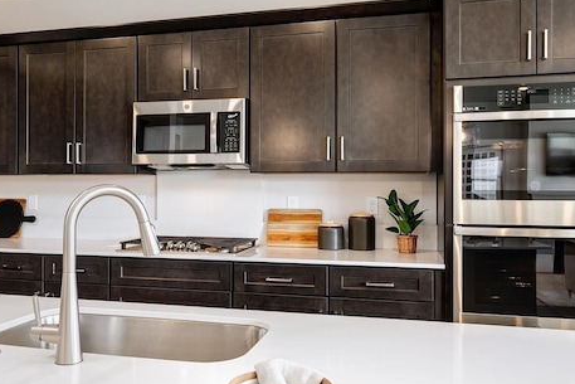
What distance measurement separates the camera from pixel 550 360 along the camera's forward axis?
4.22ft

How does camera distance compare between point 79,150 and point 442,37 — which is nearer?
point 442,37

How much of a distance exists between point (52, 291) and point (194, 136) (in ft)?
4.25

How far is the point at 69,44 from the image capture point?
11.7 ft

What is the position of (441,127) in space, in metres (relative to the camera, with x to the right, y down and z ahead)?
(0.85, -0.36, 3.06)

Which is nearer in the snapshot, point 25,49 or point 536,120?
point 536,120

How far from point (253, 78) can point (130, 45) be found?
864 mm

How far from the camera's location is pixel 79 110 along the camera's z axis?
11.7ft

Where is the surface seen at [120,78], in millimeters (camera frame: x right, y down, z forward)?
(-1088, -736, 3498)

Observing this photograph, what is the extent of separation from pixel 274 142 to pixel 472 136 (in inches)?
44.4

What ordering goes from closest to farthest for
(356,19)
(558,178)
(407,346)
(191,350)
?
(407,346)
(191,350)
(558,178)
(356,19)

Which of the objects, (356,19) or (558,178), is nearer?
(558,178)

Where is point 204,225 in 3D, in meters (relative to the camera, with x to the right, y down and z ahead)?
(-0.57, 0.23, 3.71)

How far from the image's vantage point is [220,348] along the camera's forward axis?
1.65 metres

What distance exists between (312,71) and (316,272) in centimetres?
118

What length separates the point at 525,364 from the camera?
4.13 ft

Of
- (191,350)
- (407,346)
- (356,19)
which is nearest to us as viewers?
(407,346)

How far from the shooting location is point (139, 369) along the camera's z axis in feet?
3.89

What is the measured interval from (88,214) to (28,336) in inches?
93.7

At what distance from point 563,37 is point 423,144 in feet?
2.78

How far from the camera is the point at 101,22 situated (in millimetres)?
3889

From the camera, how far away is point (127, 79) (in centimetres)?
348

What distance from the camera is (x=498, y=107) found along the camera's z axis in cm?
272
